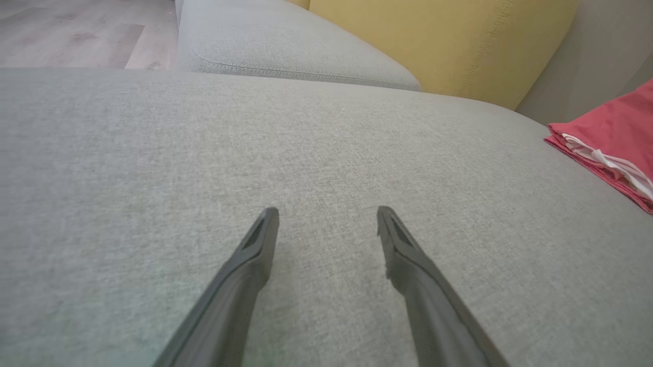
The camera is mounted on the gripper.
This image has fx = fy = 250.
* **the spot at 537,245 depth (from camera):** 15.0 cm
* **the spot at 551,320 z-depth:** 11.5 cm
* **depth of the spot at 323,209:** 12.8 cm
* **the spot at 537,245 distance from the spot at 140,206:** 21.7 cm
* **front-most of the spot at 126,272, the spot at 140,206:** the spot at 126,272
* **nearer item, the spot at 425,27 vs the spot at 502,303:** the spot at 502,303
